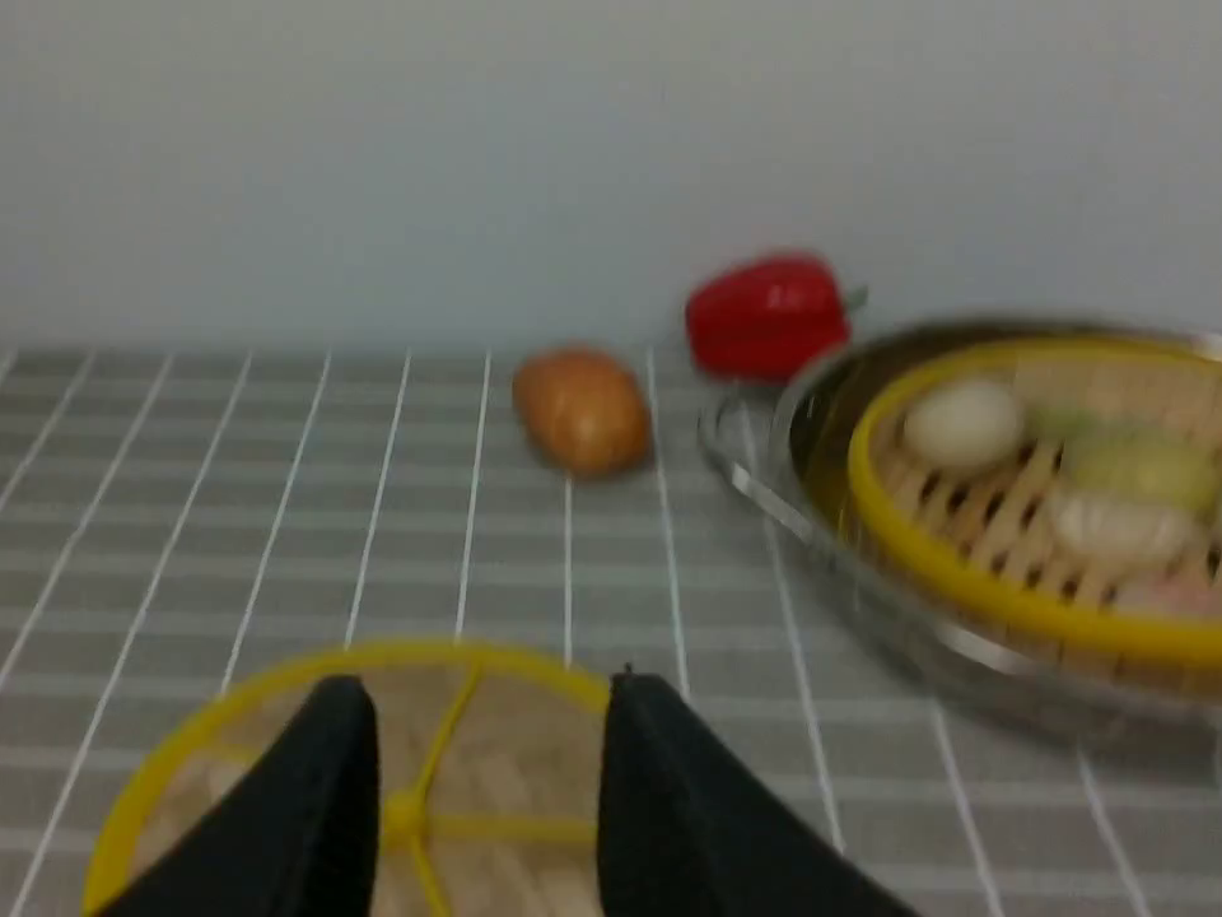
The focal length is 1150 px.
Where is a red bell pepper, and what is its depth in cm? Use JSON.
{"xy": [768, 310], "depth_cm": 59.5}
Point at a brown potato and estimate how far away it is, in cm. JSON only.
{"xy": [575, 392], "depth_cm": 54.7}
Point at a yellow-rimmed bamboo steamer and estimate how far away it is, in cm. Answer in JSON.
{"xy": [950, 513], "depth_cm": 49.3}
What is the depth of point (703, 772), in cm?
9.3
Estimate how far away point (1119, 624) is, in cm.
38.0
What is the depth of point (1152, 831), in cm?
39.3
